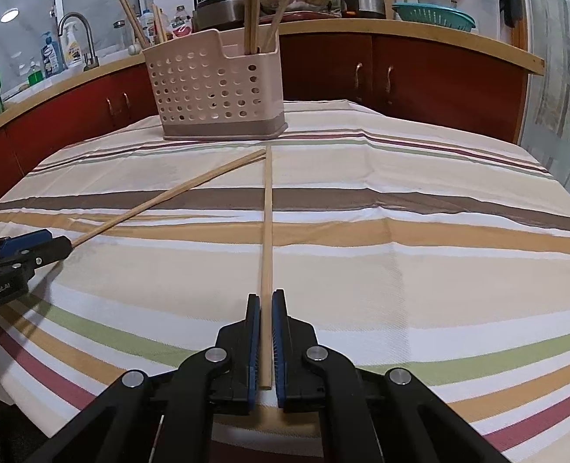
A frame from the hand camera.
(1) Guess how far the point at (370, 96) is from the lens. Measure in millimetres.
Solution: 604 millimetres
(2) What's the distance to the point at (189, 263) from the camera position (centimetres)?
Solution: 16.0 centimetres
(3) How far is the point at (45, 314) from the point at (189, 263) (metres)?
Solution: 0.118 metres
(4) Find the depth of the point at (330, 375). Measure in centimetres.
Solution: 7.1 centimetres
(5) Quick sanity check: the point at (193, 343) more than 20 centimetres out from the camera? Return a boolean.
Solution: false
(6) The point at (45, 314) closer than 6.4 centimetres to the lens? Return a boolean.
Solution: false
